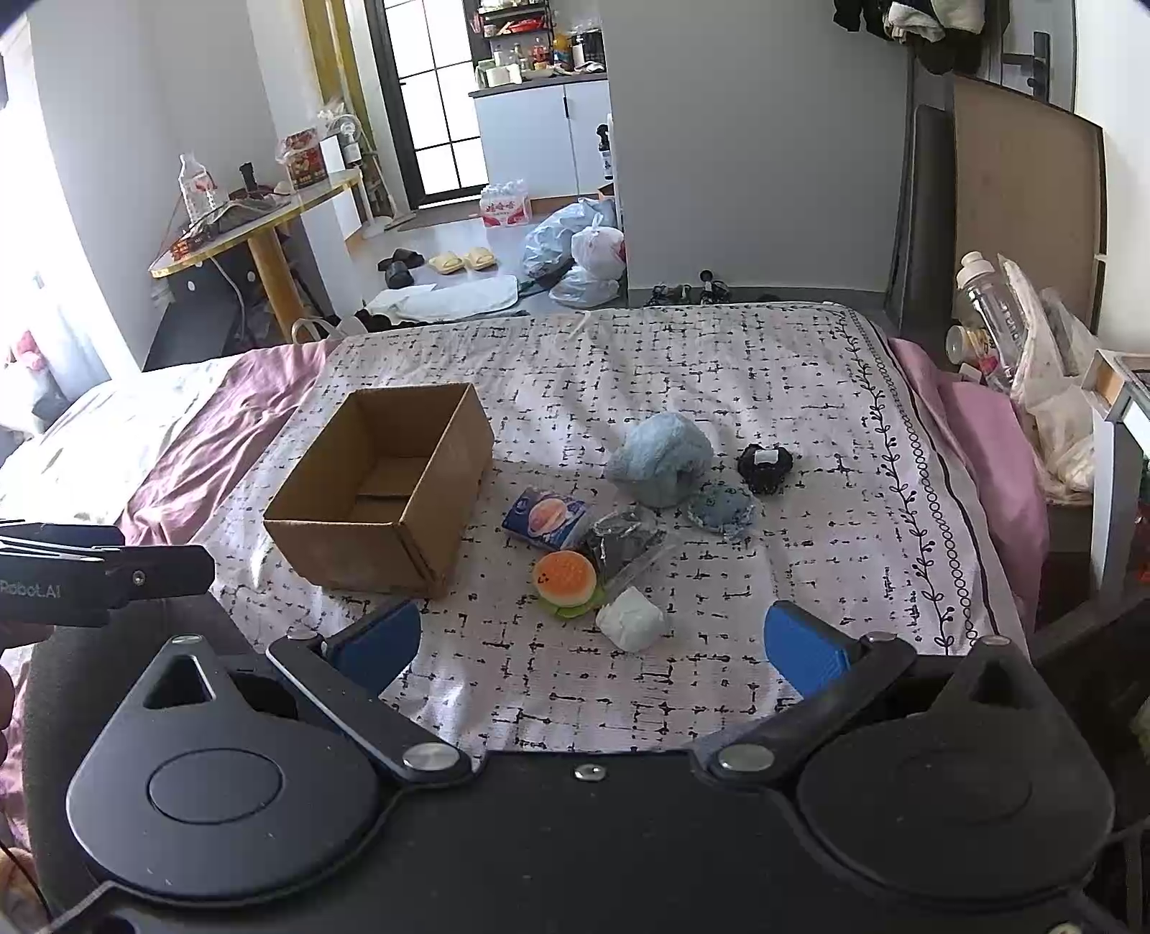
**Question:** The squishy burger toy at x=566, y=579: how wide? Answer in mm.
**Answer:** 51

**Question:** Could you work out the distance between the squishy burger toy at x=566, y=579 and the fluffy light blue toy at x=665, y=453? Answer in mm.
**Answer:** 137

